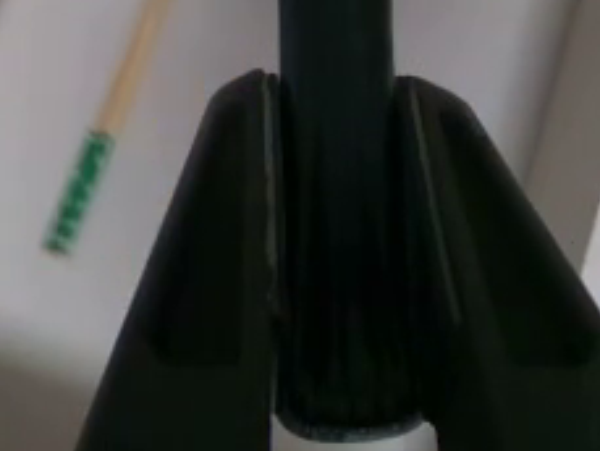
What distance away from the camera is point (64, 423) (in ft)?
1.63

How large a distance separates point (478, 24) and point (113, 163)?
0.24 metres

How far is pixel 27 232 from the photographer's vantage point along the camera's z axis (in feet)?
1.64

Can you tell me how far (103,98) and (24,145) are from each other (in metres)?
0.05

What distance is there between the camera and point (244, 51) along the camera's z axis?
51.5 cm

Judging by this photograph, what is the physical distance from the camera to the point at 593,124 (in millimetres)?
430

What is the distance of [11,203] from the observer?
1.638 ft

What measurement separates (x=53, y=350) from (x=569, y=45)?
352mm

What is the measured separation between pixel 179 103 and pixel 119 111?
0.119ft

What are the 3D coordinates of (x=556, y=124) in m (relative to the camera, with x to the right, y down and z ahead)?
(0.147, -0.059, 0.491)

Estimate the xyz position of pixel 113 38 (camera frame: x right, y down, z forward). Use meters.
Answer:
(-0.113, -0.114, 0.507)

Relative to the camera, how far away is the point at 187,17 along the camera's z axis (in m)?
0.51

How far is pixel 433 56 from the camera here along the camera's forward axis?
52.6 centimetres

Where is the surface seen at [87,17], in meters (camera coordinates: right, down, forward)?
(-0.129, -0.127, 0.505)

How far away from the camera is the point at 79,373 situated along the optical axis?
1.637 ft

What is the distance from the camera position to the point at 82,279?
19.71 inches
